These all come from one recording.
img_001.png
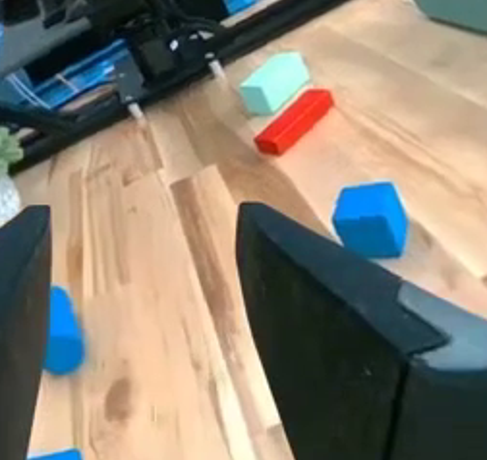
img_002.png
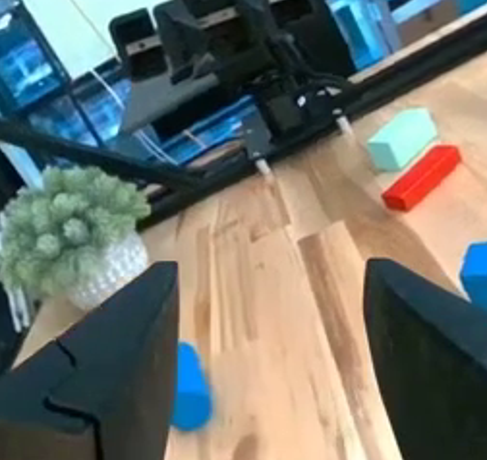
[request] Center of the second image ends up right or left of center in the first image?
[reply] left
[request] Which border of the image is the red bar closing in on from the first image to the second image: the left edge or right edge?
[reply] right edge
